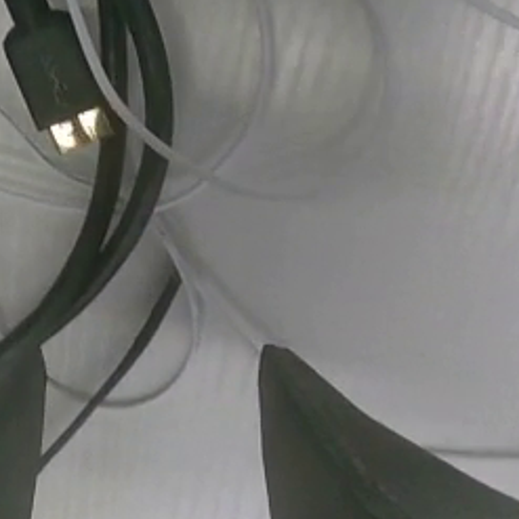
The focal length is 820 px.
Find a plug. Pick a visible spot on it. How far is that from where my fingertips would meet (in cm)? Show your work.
Where the fingertips would meet: pixel (148, 365), depth ~ 14.9 cm
Plug: pixel (55, 80), depth ~ 16.1 cm
Ahead = object depth - fingertip depth = 16.1 - 14.9 = 1.2 cm
Right of the fingertips ~ -1.8 cm
Down from the fingertips ~ -5.4 cm
Total distance = sqrt(ahead**2 + right**2 + down**2) = sqrt(1.2**2 + (-1.8)**2 + (-5.4)**2) = 5.8 cm
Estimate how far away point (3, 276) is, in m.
0.20
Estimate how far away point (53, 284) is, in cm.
19.8
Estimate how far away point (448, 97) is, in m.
0.17
